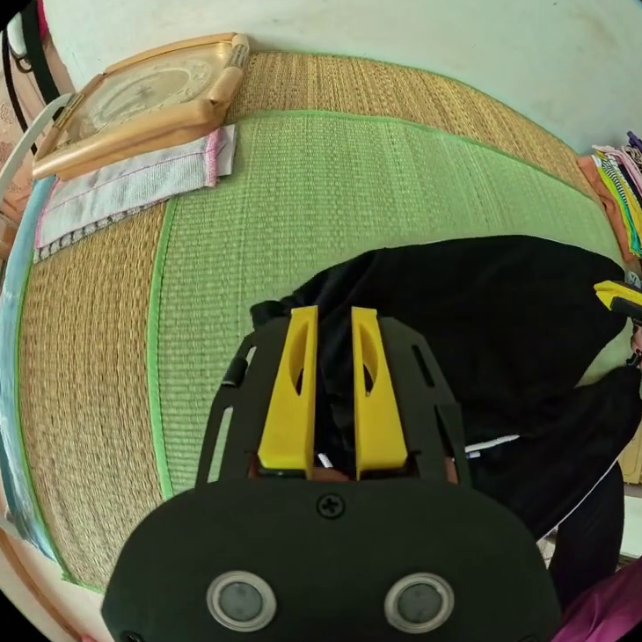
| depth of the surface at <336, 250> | 326 millimeters. |
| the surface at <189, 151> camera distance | 300 millimeters. |
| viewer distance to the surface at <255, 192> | 327 millimeters. |
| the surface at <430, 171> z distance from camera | 375 millimeters. |
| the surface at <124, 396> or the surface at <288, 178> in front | The surface at <124, 396>. |
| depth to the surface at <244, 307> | 298 millimeters. |
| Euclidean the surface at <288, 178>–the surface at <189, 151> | 168 millimeters. |
